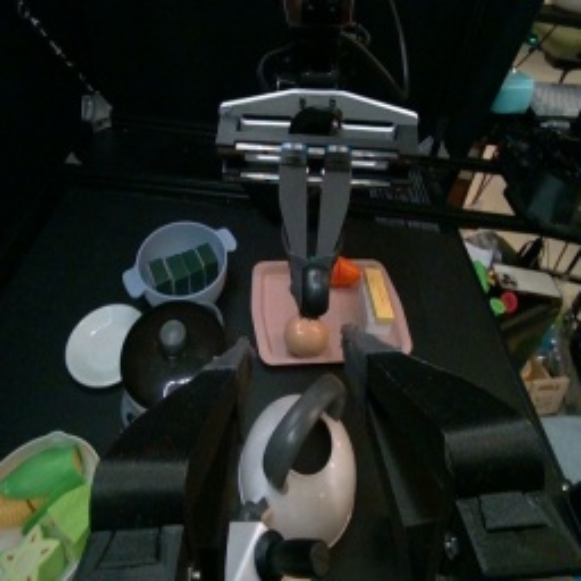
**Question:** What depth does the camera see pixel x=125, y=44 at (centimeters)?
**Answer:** 70.1

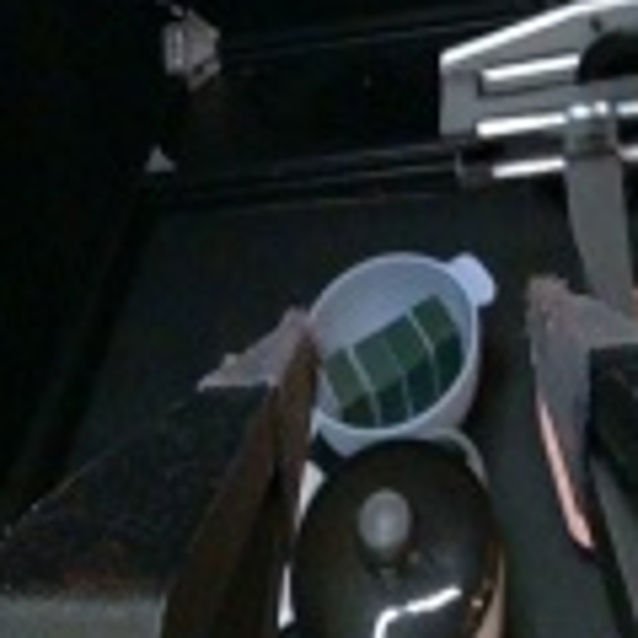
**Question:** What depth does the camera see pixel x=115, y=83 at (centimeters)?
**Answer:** 76.4

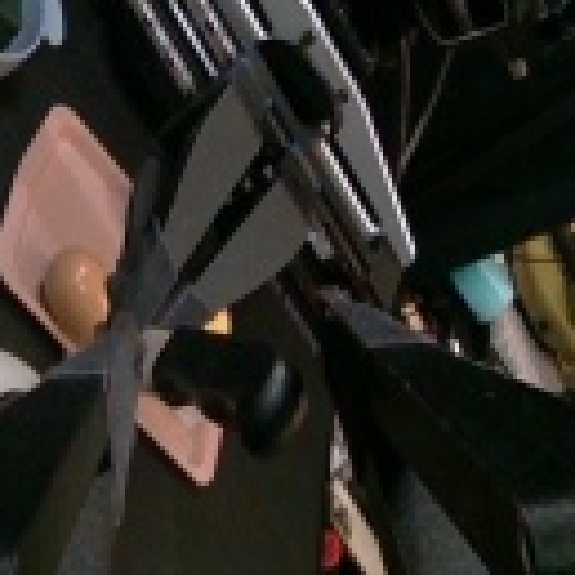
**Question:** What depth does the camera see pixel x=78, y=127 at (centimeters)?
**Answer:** 52.4

